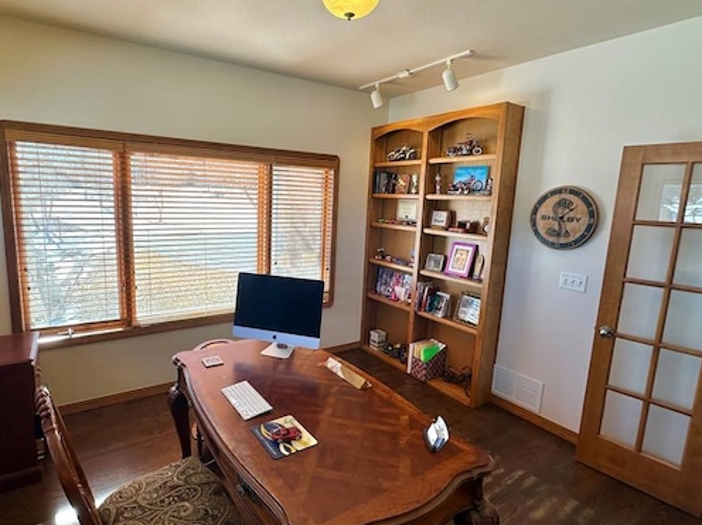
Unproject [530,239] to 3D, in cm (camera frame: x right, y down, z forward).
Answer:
(132, -17, 300)

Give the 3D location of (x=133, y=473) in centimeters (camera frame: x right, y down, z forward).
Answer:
(-128, 123, 210)

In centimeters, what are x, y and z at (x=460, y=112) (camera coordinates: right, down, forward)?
(85, -120, 312)

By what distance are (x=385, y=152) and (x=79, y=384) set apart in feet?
11.2

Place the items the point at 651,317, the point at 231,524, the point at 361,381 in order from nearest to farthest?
the point at 231,524 < the point at 361,381 < the point at 651,317

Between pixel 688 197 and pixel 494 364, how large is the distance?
170cm

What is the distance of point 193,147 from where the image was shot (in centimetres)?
281

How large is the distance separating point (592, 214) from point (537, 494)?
176 centimetres

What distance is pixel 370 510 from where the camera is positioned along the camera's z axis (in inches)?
43.9

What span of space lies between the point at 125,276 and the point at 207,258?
0.64 meters

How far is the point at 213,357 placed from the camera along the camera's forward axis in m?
1.99

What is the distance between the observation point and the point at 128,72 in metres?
2.50

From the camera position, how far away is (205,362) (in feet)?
6.29

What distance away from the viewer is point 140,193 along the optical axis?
2665 mm

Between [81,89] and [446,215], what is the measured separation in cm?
298

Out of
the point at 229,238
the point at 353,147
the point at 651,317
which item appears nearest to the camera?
the point at 651,317

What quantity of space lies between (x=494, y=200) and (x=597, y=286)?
2.88ft

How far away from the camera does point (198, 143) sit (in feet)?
9.30

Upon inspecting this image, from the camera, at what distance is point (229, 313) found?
3.23 m

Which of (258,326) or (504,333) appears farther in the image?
(504,333)

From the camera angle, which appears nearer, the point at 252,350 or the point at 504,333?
the point at 252,350

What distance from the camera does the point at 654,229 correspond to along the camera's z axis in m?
2.34

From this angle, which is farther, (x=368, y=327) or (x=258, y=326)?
(x=368, y=327)
